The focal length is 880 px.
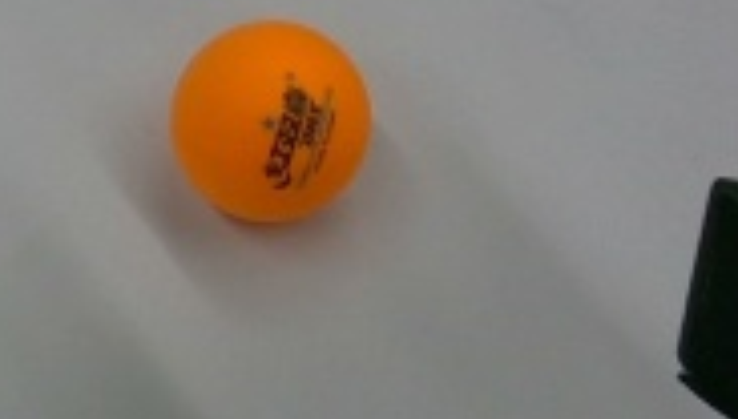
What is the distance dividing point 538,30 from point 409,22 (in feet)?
0.107

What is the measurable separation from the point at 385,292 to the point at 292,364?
26 mm

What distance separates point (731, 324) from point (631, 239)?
120 millimetres

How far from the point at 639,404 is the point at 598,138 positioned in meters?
0.060

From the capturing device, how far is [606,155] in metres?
0.217

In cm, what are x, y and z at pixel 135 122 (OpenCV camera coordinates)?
(-5.1, -1.9, 18.7)

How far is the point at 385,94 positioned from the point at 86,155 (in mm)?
70

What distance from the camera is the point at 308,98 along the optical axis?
0.158 m

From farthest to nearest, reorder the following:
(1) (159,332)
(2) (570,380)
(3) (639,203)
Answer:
1. (3) (639,203)
2. (2) (570,380)
3. (1) (159,332)

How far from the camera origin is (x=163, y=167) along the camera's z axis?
18.5 centimetres

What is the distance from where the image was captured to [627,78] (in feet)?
0.746

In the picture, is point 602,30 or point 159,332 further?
point 602,30

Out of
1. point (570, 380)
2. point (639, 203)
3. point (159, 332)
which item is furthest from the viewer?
point (639, 203)

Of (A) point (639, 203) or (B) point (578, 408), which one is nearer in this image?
(B) point (578, 408)

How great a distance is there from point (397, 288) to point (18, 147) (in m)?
0.086

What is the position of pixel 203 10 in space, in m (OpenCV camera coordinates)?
(-0.039, -0.047, 0.202)

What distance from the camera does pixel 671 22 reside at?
238mm

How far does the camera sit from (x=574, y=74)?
224 millimetres

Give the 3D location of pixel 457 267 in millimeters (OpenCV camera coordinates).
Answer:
(18, 12, 196)

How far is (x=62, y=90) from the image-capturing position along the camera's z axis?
18.5 centimetres

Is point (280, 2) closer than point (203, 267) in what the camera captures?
No

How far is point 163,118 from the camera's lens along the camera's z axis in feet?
0.621

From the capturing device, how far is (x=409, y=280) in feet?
0.629
